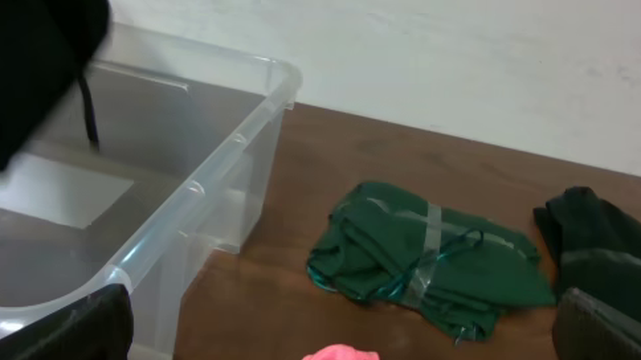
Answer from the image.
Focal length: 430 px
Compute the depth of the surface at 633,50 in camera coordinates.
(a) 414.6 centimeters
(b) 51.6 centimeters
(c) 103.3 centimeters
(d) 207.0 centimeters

b

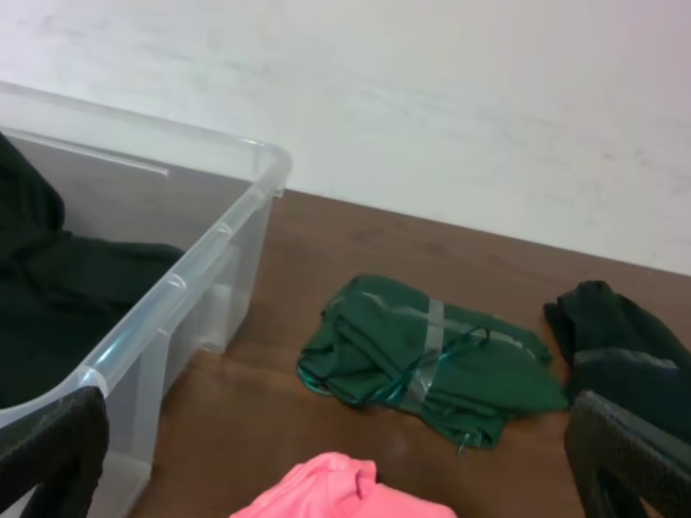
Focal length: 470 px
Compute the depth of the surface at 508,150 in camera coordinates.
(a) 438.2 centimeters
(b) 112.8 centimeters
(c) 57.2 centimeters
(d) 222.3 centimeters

c

